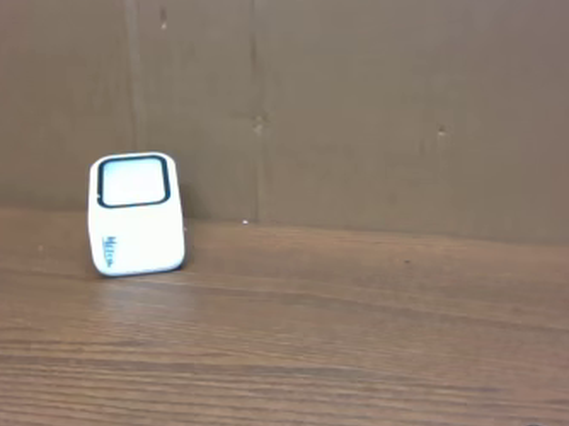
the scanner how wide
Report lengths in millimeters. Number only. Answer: 89
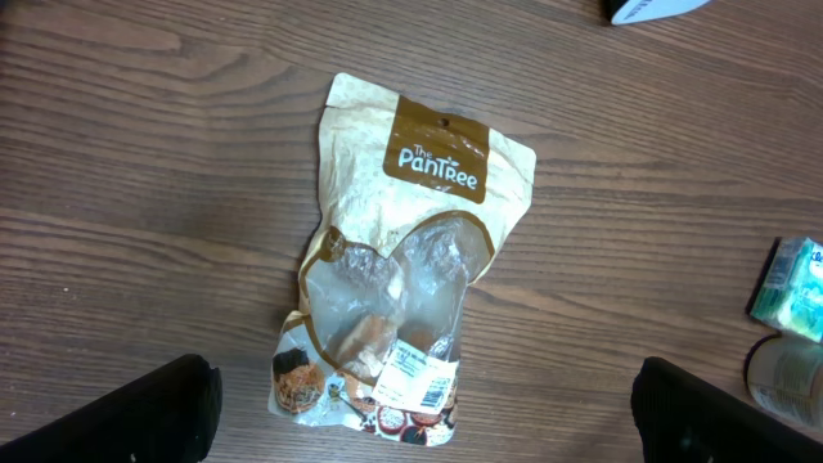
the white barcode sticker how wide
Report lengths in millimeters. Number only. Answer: 46
